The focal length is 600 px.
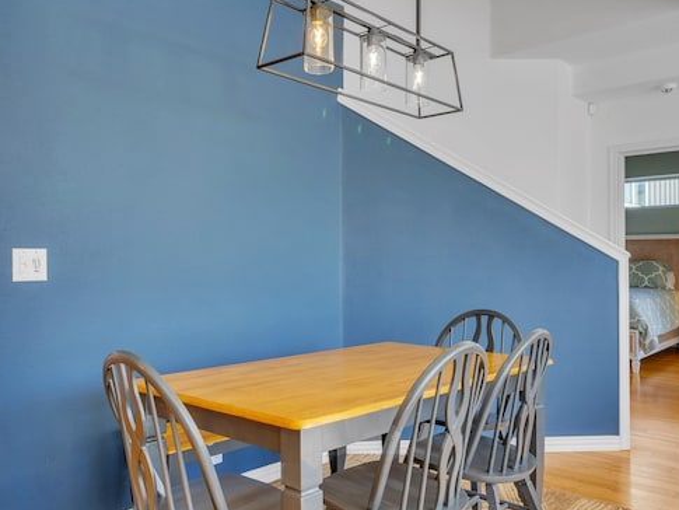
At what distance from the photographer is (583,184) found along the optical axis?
532 cm

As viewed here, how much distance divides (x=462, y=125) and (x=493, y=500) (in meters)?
3.30

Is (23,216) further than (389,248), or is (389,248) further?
(389,248)

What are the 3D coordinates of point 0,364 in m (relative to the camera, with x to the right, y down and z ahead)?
(-1.19, 0.39, 2.07)

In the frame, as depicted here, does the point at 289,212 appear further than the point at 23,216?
Yes

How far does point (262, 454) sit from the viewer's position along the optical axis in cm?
304

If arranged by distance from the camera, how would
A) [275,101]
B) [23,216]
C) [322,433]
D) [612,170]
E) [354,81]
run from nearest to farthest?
[322,433] → [23,216] → [275,101] → [354,81] → [612,170]

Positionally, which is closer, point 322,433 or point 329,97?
point 322,433

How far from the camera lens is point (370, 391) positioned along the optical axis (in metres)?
1.76

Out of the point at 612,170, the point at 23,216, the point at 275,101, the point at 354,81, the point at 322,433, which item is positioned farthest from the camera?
the point at 612,170

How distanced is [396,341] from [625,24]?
3.07 m

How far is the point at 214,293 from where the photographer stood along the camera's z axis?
9.15 ft

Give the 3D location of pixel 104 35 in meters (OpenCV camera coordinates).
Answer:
(-0.94, -0.88, 2.39)

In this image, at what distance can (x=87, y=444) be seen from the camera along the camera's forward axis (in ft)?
7.54

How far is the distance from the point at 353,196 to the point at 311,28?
1.79 metres

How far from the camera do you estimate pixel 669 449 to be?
11.6ft

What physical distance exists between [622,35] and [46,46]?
4159 mm

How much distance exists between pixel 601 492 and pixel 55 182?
110 inches

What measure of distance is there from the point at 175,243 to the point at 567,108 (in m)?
3.82

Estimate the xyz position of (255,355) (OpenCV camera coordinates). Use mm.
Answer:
(-423, 504, 2977)

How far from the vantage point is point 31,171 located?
2158mm

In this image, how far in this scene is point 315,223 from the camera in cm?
337

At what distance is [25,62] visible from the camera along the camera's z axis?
7.07 ft
